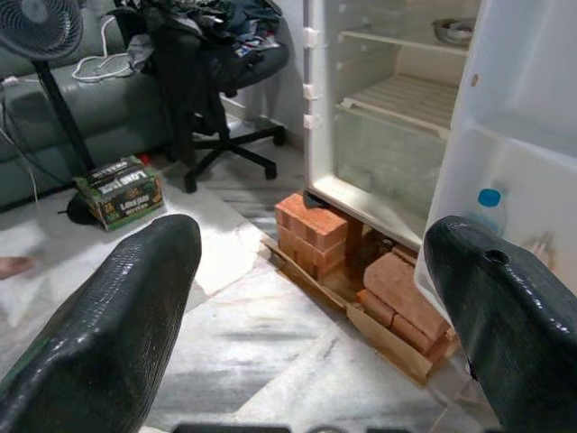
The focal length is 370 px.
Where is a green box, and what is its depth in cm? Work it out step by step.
Location: (121, 191)
Edges: (89, 206), (156, 176)
Size in pixels = sqrt((156 - 89)**2 + (206 - 176)**2) = 73 px
Real size ~ 23.5 cm
Depth = focal length * real size / size in pixels = 370 * 23.5 / 73 = 119.1 cm
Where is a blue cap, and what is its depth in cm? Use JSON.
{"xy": [489, 198], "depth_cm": 52.5}
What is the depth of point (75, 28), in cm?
106.9
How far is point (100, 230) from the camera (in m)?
1.264
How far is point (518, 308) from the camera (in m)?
0.064
